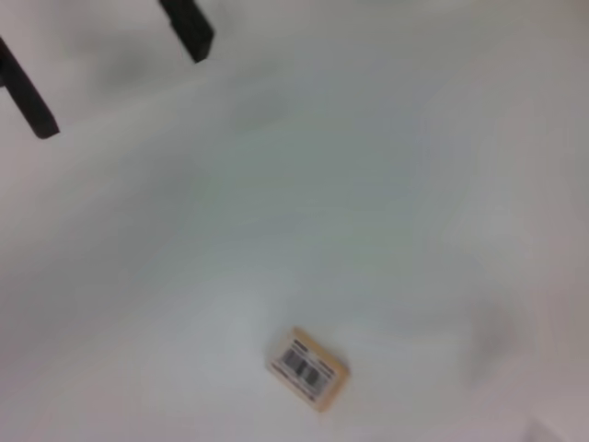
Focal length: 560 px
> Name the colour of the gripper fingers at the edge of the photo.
Black
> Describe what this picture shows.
A slightly blurry view shows a plain whitish surface with a small tan block bearing a pale label with dark markings, and two dark gripper fingers at the upper left.
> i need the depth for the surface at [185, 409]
Approximately 0.252 m.
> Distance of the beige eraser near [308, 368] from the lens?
Approximately 0.252 m.
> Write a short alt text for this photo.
A small block with a dark-marked label lies on a pale surface below two black gripper fingers.
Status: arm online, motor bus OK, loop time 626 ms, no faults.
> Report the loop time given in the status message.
626 ms
